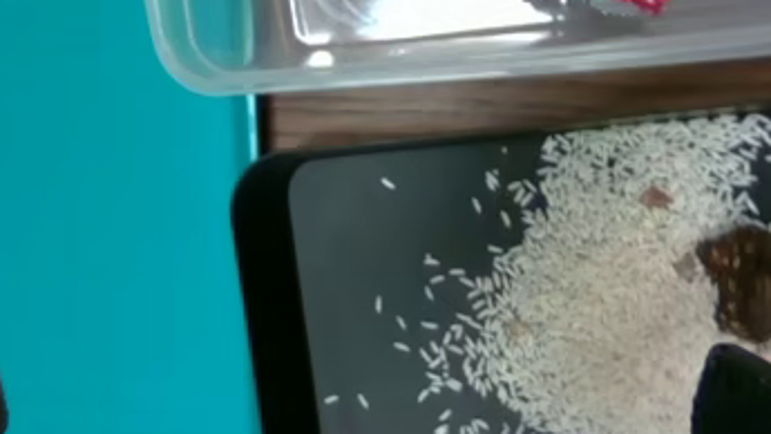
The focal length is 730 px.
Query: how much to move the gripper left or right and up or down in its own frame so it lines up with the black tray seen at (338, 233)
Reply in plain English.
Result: The sideways and vertical offset from the gripper's axis to the black tray seen at (338, 233) is 0.4 centimeters left and 10.5 centimeters down.
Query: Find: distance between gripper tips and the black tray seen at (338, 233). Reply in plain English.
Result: The gap between the jaw tips and the black tray seen at (338, 233) is about 21.8 centimeters.
